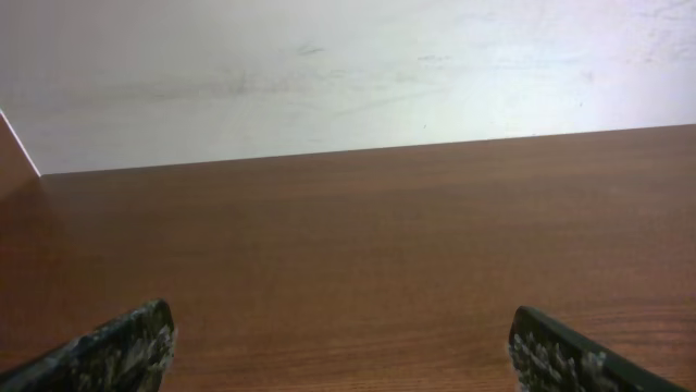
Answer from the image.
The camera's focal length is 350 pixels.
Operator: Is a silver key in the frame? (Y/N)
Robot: N.
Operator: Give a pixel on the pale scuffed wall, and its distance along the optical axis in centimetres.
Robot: <348, 75>, 57 centimeters
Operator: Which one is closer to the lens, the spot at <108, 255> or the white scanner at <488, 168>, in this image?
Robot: Not in view.
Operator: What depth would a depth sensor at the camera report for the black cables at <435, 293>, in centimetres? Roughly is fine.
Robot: Can't see any black cables.
